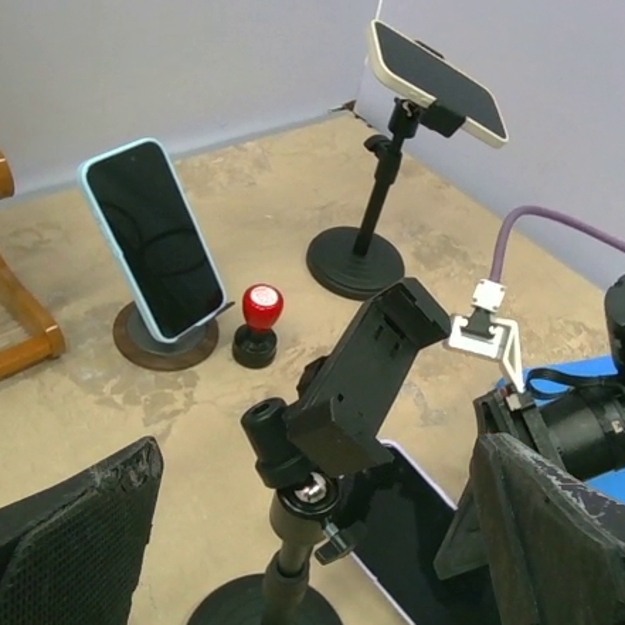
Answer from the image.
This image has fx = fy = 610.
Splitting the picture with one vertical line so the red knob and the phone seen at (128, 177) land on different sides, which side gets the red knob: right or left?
right
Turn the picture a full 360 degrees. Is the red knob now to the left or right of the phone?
right
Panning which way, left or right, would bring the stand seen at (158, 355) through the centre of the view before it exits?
left
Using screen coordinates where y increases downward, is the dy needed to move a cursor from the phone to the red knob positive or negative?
positive
